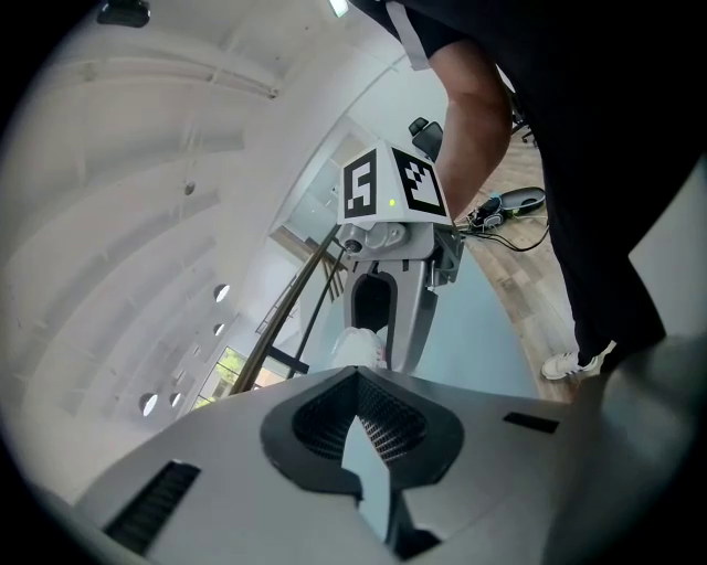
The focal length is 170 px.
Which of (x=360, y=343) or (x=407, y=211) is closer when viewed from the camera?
(x=407, y=211)

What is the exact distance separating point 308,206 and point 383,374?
587.5 cm

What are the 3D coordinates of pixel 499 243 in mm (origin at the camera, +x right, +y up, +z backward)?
(1351, 356, -1230)

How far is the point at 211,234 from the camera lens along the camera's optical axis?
3.684 meters

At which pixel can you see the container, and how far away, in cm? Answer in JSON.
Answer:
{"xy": [359, 351], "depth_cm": 13.9}

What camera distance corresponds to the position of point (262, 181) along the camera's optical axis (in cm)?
313.4

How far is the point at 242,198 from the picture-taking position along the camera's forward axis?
3.318 metres

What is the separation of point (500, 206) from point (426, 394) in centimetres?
191.5

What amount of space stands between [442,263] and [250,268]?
5.875 metres

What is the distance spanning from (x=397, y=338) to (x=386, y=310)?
70 millimetres

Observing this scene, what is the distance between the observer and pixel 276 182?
125.91 inches

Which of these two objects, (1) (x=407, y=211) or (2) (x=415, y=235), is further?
(2) (x=415, y=235)

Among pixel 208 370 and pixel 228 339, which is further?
pixel 228 339

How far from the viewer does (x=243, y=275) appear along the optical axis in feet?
15.820

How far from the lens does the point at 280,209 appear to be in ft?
12.028

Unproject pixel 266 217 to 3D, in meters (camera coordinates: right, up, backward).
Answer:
(-2.131, 1.584, -3.721)

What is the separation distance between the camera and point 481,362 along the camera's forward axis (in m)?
0.254

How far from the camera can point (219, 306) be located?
17.040 ft
